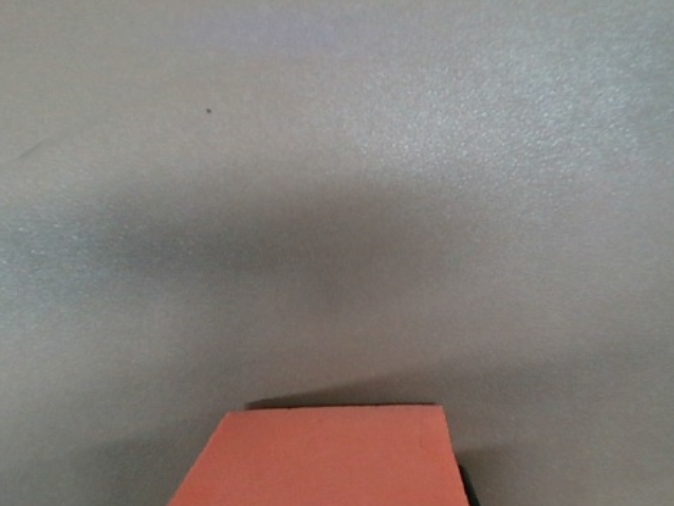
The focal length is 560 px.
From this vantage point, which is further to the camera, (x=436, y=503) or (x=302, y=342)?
(x=302, y=342)

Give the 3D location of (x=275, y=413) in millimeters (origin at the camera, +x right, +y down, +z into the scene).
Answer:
(-17, 46, 157)

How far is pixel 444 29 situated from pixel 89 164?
10.2 centimetres

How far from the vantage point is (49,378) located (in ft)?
0.550

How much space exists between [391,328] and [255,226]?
1.87 inches

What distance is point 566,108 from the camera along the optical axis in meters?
0.144

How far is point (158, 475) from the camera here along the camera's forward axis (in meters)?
0.169

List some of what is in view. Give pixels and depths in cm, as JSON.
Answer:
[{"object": "orange block", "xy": [314, 503], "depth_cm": 11.1}]

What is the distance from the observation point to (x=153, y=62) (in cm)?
15.3

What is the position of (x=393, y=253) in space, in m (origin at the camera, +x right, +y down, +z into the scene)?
(0.016, 0.000, 0.153)

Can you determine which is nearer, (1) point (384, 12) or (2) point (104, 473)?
(1) point (384, 12)

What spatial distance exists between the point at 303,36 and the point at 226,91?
0.025m

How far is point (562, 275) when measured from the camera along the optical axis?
0.490ft

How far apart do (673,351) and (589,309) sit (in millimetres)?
27

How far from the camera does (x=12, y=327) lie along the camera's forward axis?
0.167m

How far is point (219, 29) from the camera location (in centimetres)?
15.0

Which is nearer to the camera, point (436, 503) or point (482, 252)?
point (436, 503)

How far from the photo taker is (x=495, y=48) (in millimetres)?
144
